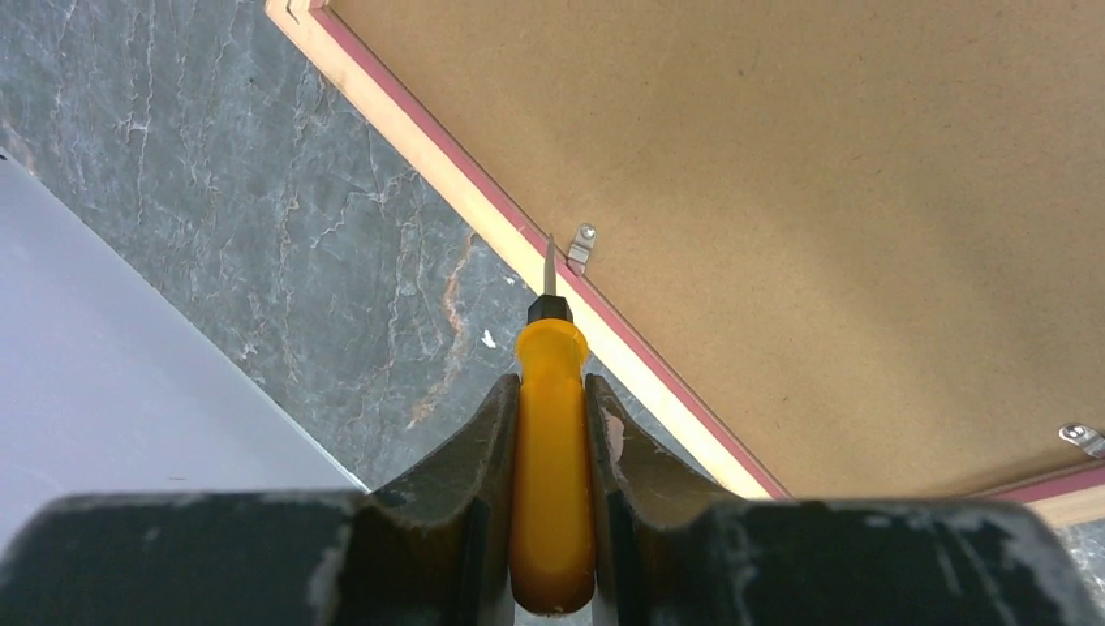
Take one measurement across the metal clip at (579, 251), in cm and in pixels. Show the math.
True span ≈ 2.0 cm
Opposite edges: (573, 271), (589, 224)
Span in pixels = √((589 - 573)² + (271 - 224)²) = 50 px
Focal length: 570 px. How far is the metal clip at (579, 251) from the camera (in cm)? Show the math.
Depth = focal length · true span / span in pixels = 570 · 2.0 / 50 = 22.8 cm
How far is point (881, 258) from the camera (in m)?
0.187
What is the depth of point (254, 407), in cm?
39.0
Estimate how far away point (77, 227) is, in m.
0.357
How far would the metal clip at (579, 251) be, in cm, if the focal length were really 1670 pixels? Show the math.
Depth = focal length · true span / span in pixels = 1670 · 2.0 / 50 = 66.8 cm
